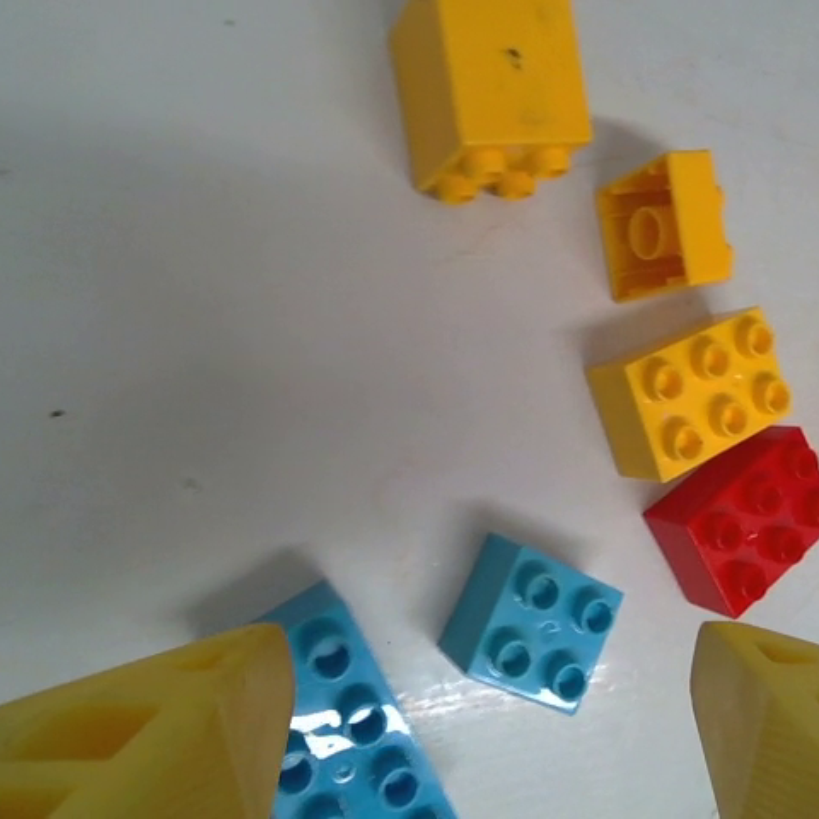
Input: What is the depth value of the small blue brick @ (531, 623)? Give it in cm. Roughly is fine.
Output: Relative to the camera, the small blue brick @ (531, 623) sits at a depth of 15 centimeters.
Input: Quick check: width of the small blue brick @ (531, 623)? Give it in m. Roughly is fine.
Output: Edge to edge, the small blue brick @ (531, 623) spans 0.04 meters.
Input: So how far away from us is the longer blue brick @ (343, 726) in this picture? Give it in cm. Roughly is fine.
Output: The estimated depth of the longer blue brick @ (343, 726) from the camera is 13 centimeters.
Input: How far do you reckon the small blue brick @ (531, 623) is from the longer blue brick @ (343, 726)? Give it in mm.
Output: The direct distance between the small blue brick @ (531, 623) and the longer blue brick @ (343, 726) works out to 46 millimeters.
